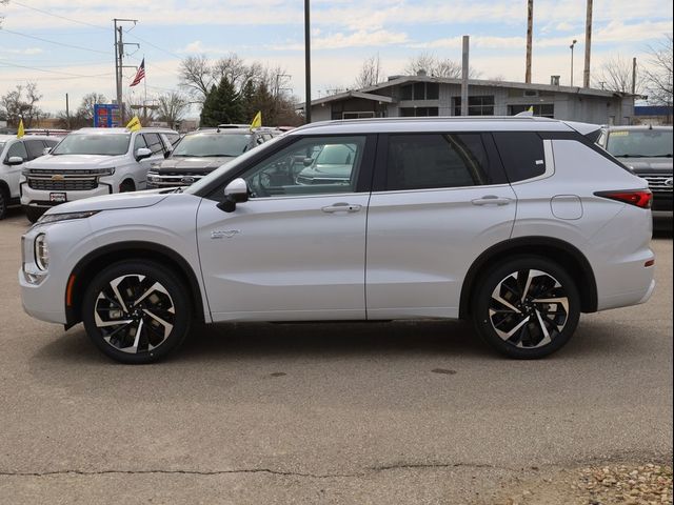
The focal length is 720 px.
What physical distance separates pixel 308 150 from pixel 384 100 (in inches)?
1351

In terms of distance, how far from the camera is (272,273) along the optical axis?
531 cm

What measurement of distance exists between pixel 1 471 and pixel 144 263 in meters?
1.97

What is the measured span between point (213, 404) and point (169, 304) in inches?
41.1

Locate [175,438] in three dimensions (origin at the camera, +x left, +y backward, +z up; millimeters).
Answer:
(926, -4121, -1065)

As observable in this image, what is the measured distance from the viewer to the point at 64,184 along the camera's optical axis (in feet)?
48.1

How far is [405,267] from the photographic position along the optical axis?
210 inches

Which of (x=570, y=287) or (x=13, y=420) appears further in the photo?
(x=570, y=287)

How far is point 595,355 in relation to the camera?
566 cm

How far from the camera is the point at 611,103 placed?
3847 cm

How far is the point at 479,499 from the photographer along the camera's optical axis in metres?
3.41

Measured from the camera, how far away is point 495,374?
5.19 metres

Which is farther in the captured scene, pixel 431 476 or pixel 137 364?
pixel 137 364

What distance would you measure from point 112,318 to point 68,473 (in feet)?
6.05

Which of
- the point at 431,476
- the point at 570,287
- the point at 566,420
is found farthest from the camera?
the point at 570,287

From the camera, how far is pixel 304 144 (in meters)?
5.55

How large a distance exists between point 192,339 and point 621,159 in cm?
938

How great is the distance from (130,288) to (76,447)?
62.7 inches

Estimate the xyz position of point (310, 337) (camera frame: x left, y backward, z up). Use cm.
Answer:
(23, -626, -74)

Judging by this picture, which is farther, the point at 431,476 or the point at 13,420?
the point at 13,420

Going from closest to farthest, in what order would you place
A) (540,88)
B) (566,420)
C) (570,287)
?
(566,420), (570,287), (540,88)

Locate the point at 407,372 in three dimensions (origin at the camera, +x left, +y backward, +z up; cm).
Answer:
(-51, -525, -88)

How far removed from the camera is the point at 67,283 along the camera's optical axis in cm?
534
